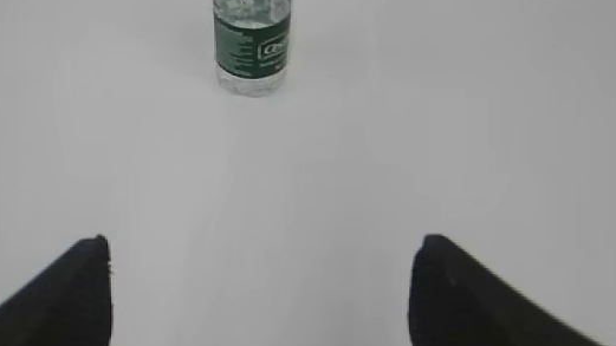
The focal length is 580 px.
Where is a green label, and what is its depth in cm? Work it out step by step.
Position in the image: (252, 6)
Edges: (215, 28), (290, 28)
Apparent size = 290 − 215 = 75 px
Actual size ≈ 5.4 cm
Depth = focal length × actual size / apparent size = 580 × 5.4 / 75 = 41.8 cm
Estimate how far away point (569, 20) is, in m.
0.515
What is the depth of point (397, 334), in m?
0.352
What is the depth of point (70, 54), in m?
0.497
